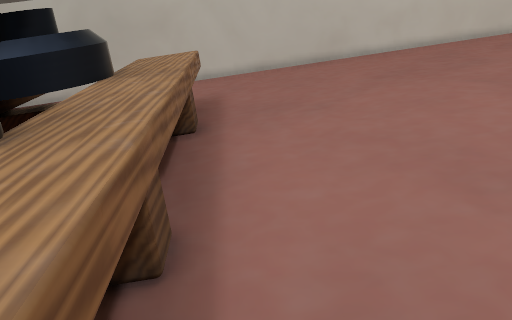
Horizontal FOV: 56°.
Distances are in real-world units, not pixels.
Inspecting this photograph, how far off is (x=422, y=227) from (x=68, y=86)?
682 mm

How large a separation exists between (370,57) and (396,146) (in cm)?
114.3

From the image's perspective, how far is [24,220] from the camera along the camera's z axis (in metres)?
0.266

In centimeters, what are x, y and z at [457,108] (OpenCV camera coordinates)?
(39.7, -10.1, 93.9)

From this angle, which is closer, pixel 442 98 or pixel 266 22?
pixel 442 98

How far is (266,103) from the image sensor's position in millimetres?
1260

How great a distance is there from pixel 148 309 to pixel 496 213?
14.61 inches

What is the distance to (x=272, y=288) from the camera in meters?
0.435

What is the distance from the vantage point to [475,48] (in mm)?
1666

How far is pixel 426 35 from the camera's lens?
1.910 m

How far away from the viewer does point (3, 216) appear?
277 millimetres

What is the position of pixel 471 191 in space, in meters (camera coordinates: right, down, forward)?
(0.258, 0.038, 0.570)

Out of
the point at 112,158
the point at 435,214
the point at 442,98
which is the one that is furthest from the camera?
the point at 442,98

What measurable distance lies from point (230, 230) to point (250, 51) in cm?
141.8

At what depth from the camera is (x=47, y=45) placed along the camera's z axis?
0.863 metres

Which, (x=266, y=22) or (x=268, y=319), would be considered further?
(x=266, y=22)

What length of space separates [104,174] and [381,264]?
0.875 feet

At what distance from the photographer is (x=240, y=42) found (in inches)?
73.67

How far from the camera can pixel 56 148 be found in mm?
426

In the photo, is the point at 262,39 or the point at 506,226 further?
the point at 262,39

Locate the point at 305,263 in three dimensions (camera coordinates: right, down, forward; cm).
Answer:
(4.9, 10.2, 46.8)

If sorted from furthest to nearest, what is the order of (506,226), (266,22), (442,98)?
(266,22)
(442,98)
(506,226)

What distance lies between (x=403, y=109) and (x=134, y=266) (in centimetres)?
70.7
